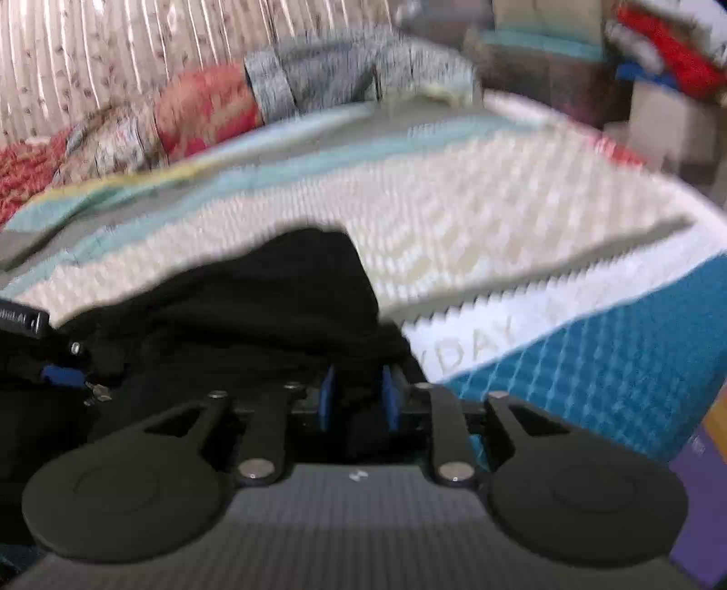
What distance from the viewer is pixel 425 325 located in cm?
18.2

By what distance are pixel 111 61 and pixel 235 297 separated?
142.1 centimetres

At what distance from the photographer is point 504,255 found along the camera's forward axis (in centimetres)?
21.2

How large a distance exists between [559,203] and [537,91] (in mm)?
473

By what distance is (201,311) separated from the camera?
15.6 centimetres

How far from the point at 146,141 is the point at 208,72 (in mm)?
212

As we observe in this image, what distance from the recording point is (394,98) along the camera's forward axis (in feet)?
1.783

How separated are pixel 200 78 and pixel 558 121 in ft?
2.335

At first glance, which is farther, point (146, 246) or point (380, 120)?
point (380, 120)

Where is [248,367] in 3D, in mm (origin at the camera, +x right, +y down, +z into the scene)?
(-49, 36, 148)

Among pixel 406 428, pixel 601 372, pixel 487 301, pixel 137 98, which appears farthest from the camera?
pixel 137 98

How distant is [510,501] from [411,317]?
0.145 m

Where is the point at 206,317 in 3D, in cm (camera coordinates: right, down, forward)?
(-7.3, 1.4, 15.4)

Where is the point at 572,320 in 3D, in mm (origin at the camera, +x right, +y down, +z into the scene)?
(124, 18, 163)

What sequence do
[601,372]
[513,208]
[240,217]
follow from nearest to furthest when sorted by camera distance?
[601,372], [513,208], [240,217]

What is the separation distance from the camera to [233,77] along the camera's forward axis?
585 mm

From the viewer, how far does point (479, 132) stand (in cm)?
39.1

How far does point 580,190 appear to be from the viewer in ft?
0.833

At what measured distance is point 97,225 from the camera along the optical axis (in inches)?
19.20

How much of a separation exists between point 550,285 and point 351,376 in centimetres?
13.8

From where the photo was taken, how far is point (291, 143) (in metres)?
0.492

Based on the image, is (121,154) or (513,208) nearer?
(513,208)

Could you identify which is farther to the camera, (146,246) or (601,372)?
(146,246)
